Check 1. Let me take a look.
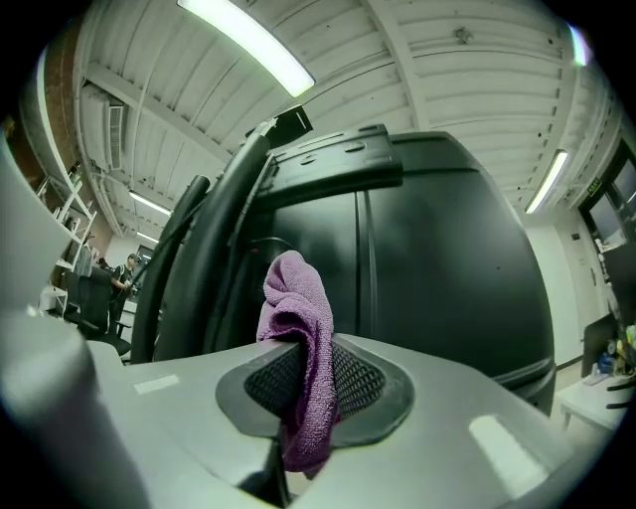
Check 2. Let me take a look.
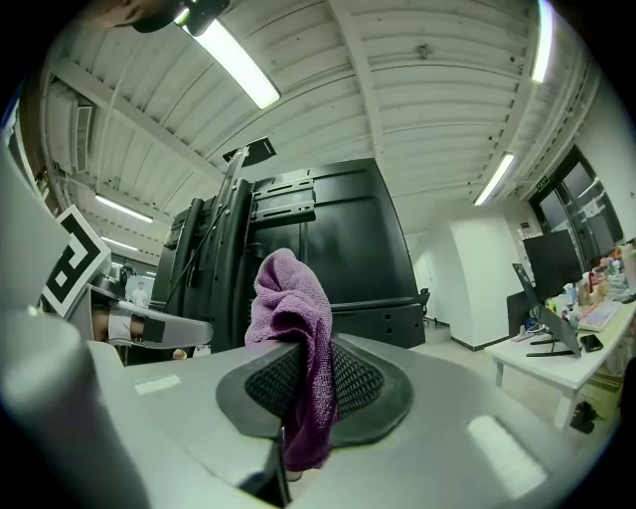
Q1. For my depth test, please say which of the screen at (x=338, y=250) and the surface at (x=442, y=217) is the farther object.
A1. The surface at (x=442, y=217)

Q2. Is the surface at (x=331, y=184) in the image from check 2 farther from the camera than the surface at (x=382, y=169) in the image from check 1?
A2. Yep

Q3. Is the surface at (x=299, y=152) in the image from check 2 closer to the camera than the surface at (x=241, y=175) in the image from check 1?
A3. Nope

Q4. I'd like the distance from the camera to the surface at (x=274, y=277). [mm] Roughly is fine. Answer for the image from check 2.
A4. About 128 millimetres

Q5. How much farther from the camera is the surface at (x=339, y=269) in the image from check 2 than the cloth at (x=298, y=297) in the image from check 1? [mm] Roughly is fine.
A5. 274 millimetres

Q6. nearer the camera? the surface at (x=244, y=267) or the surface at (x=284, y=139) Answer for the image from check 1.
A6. The surface at (x=244, y=267)

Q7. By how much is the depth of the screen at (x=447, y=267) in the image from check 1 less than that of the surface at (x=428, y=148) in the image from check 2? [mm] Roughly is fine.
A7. 1314 millimetres

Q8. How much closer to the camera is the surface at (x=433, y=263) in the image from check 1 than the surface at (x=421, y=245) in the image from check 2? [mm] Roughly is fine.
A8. 3430 millimetres

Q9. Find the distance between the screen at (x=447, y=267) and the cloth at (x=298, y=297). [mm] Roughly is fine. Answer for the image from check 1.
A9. About 174 millimetres

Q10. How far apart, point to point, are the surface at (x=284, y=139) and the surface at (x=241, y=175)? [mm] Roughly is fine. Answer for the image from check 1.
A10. About 487 millimetres

